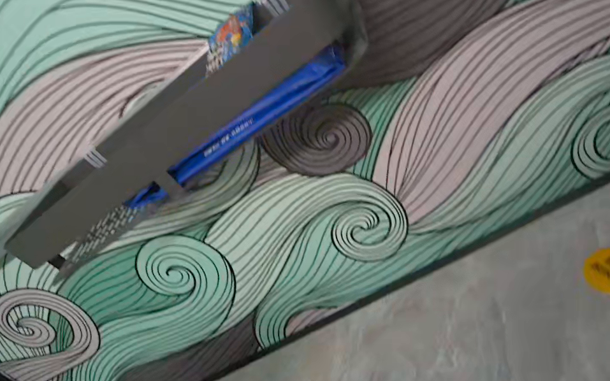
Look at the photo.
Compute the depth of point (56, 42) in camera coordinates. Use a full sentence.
Measured from the camera, point (56, 42) is 479mm away.
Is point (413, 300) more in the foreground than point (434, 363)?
No.
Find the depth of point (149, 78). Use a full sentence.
Point (149, 78) appears at a camera distance of 495mm.
